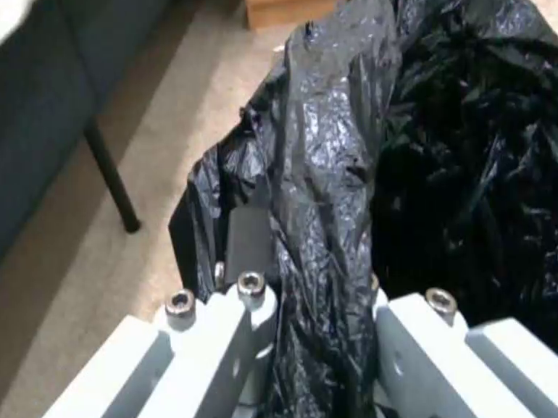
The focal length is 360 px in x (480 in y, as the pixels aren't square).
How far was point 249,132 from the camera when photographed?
13.5 centimetres

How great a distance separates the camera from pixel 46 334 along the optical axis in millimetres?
505

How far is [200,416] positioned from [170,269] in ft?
1.698

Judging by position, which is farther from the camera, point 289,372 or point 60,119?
point 60,119

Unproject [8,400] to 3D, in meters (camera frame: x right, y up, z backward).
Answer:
(-0.366, -0.195, -0.450)

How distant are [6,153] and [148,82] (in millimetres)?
650

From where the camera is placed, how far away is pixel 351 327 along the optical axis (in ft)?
0.288

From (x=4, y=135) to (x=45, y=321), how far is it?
27.5 cm

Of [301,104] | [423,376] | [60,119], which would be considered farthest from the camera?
[60,119]

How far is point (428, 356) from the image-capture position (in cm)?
7.2

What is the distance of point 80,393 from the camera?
65 millimetres

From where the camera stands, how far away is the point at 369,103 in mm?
109

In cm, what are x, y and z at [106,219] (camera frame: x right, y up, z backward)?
(-32.4, -1.4, -63.9)

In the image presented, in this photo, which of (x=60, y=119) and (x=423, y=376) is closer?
(x=423, y=376)

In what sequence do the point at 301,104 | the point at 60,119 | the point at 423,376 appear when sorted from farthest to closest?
1. the point at 60,119
2. the point at 301,104
3. the point at 423,376

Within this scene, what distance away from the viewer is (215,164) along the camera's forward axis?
136 millimetres

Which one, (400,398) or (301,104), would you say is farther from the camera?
(301,104)

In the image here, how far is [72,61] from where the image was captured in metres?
0.436

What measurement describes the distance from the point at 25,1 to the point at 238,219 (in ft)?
1.111

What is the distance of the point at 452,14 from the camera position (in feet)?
0.485

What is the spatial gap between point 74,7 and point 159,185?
29.2cm

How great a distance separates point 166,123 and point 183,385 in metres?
0.799

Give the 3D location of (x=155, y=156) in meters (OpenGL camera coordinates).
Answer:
(-0.263, 0.084, -0.734)
